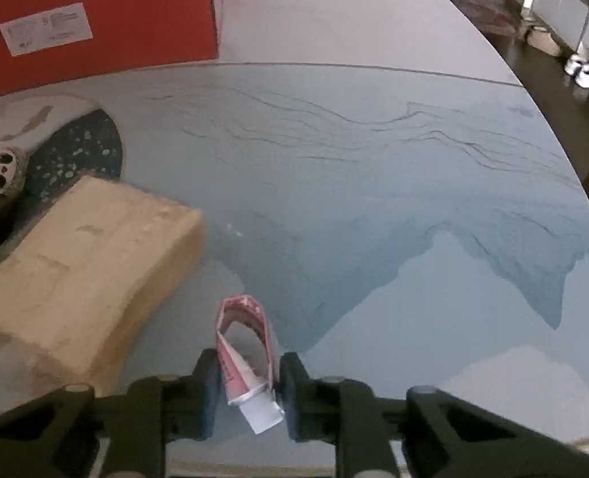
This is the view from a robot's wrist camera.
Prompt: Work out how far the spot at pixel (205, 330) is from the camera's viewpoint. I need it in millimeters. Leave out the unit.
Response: 185

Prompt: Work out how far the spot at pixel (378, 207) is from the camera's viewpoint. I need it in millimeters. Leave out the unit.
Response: 232

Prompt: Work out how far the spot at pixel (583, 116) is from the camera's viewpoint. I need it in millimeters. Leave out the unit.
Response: 1692

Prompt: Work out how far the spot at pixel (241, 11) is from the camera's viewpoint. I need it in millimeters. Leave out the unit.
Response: 392

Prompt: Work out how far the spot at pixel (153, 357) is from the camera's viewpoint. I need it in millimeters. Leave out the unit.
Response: 176

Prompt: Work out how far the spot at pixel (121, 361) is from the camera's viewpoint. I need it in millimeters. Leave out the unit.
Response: 157

